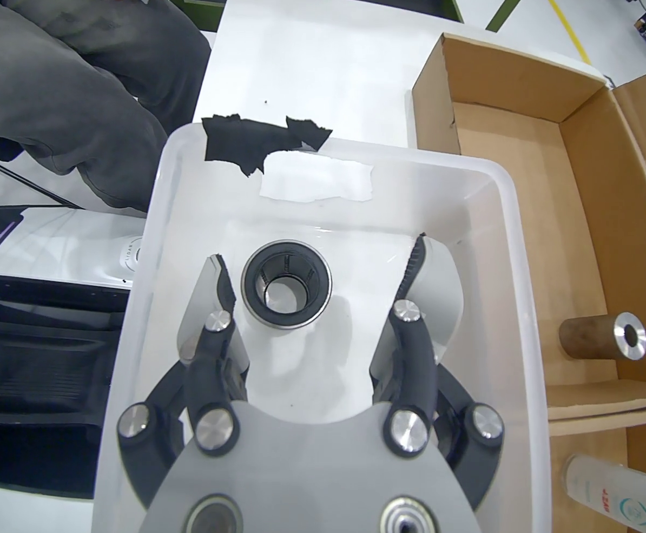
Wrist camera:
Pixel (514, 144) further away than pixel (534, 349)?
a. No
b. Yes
b. Yes
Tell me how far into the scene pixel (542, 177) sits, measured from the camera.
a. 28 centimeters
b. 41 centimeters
a. 28 centimeters
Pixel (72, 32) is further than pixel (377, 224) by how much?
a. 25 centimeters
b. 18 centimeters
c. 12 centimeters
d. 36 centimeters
c. 12 centimeters
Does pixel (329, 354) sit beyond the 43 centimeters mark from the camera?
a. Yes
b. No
b. No
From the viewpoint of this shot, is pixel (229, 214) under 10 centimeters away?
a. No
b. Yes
a. No
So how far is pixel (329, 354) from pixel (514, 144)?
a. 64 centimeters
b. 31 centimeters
b. 31 centimeters
